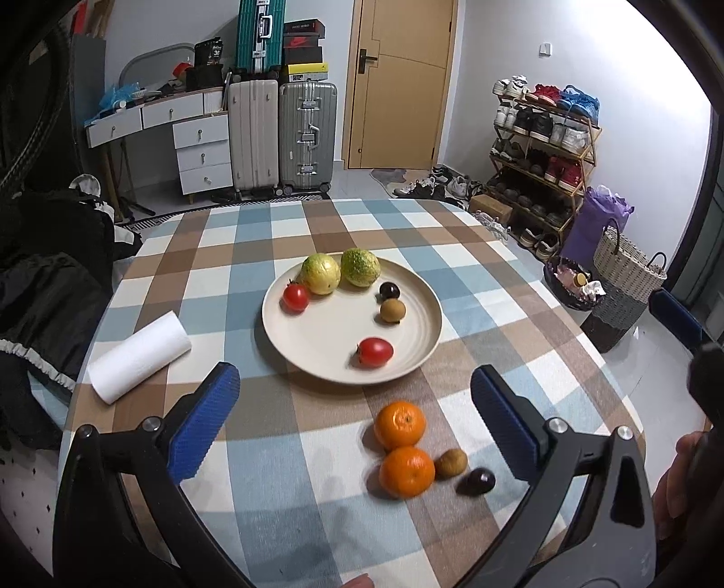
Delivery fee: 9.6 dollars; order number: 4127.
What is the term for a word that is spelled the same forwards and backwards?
Such a word is called a palindrome.
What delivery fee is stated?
9.6 dollars
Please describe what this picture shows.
The picture shows a gripper's view of a table with a checked cloth, holding a plate of produce, more fruit beside it and a white roll, with suitcases, a door and a shoe rack in the background.
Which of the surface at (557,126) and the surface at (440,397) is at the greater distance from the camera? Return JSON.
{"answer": "surface at (557,126)"}
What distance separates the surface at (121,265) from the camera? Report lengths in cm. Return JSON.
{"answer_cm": 73.1}
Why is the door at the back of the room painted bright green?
The door is not green; it is a tan, wood-like colour.
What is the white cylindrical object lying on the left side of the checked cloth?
It appears to be a roll of white paper towel.
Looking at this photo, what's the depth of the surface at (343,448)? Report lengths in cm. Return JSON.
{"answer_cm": 23.2}
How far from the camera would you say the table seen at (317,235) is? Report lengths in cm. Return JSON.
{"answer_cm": 52.6}
